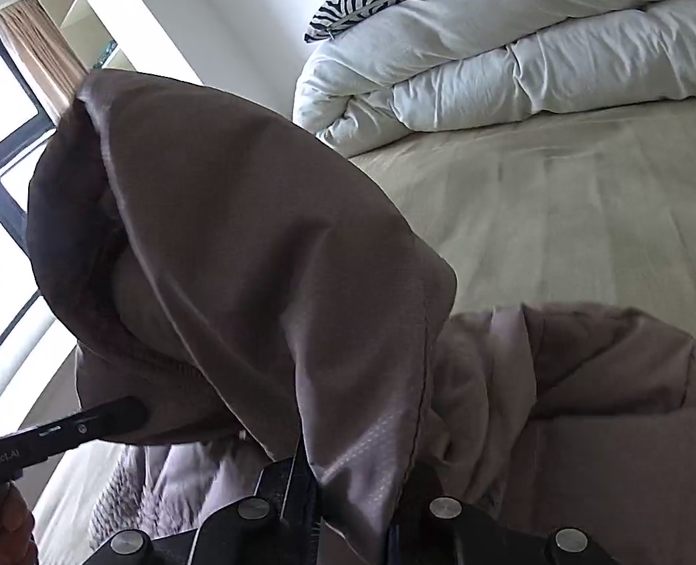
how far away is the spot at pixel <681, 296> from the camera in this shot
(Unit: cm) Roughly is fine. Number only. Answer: 22
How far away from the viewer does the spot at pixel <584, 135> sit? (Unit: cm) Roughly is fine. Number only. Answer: 46
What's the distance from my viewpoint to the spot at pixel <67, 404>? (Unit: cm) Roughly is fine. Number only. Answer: 107
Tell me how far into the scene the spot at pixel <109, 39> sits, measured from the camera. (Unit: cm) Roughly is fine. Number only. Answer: 178
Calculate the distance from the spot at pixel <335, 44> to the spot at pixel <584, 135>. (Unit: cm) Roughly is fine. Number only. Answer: 46
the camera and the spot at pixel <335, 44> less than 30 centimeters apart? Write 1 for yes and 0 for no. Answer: 0
